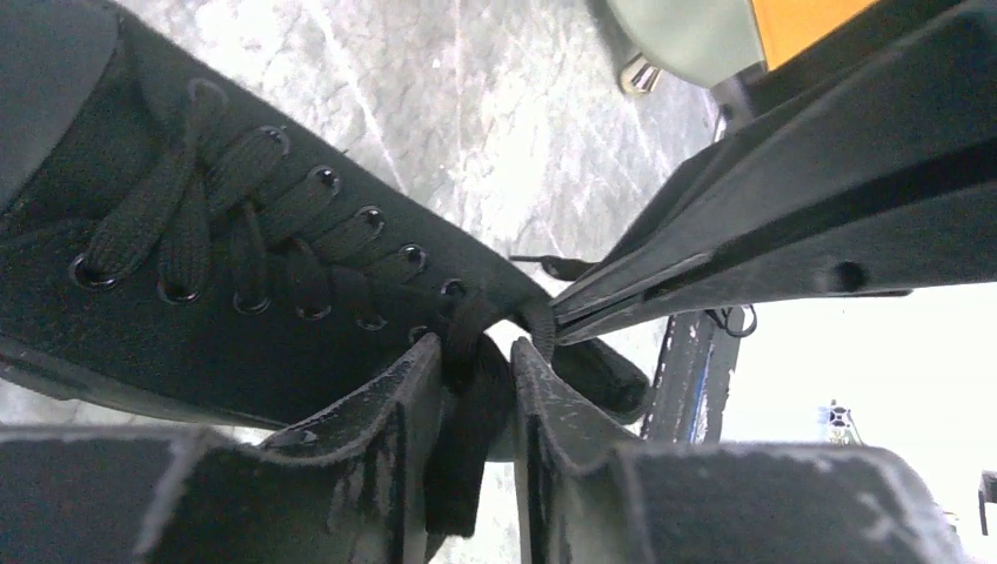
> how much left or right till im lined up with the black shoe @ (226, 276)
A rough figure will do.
That's 61 millimeters left.
